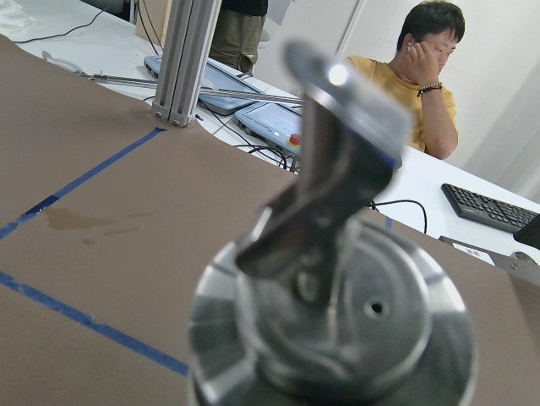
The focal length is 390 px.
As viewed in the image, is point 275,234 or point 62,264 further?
point 62,264

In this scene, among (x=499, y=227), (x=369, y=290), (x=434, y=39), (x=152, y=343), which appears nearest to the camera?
(x=369, y=290)

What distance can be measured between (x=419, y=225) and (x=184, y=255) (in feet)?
2.00

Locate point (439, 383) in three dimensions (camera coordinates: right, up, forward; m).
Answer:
(0.056, -0.060, 0.129)

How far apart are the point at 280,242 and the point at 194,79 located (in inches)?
20.71

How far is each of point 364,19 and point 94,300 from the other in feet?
7.51

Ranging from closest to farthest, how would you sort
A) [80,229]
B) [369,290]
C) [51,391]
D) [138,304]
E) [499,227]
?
[369,290] < [51,391] < [138,304] < [80,229] < [499,227]

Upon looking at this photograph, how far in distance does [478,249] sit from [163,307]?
0.62 m

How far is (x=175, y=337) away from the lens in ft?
1.15

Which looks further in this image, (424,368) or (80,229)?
(80,229)

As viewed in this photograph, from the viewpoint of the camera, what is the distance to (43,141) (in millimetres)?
508

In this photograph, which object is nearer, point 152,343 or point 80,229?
point 152,343

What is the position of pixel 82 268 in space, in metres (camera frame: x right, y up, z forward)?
(-0.180, -0.063, 0.376)

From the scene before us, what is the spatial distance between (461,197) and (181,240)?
853 mm

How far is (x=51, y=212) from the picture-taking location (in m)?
0.42

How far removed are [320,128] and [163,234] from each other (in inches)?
14.50

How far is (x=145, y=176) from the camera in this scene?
0.52 meters

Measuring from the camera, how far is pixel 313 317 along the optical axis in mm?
138

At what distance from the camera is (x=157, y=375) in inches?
12.59

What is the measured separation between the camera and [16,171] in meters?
0.45

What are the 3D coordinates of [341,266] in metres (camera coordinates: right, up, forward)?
(0.026, -0.023, 0.141)

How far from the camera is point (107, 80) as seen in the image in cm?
89.7

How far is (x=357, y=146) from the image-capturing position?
0.11 meters
